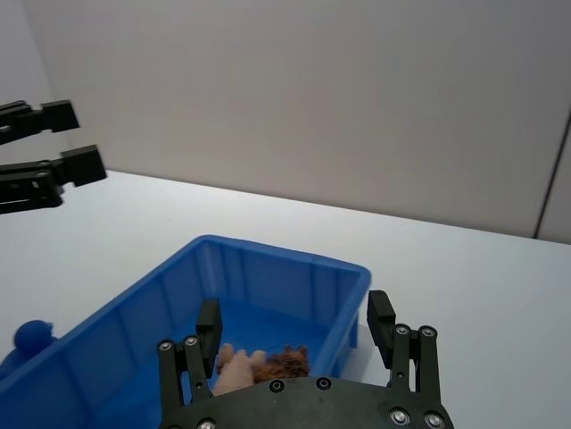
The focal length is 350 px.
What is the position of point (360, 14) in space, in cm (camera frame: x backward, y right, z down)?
(-44.1, 9.7, -25.3)

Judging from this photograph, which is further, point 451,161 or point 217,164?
point 217,164

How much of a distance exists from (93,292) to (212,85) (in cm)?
36.5

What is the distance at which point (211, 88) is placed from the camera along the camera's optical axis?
1.911ft

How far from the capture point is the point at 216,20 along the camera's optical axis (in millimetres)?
527

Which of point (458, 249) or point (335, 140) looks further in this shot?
point (335, 140)

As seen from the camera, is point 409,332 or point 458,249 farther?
point 458,249

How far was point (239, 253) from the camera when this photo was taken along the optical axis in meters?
0.342

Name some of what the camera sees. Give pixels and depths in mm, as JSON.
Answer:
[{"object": "dark brown animal", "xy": [287, 360], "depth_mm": 261}]

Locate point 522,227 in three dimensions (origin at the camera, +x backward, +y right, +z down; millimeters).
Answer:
(-456, 312, 16)

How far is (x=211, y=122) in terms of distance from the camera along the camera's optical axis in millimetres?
615

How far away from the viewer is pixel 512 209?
45.3 centimetres

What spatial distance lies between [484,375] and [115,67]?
2.402ft

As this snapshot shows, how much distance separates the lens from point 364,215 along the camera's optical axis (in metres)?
0.532

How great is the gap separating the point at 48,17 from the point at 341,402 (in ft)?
2.852

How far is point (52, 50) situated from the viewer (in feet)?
2.342

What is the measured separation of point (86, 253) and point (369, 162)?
0.423 meters

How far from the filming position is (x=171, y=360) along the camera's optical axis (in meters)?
0.132
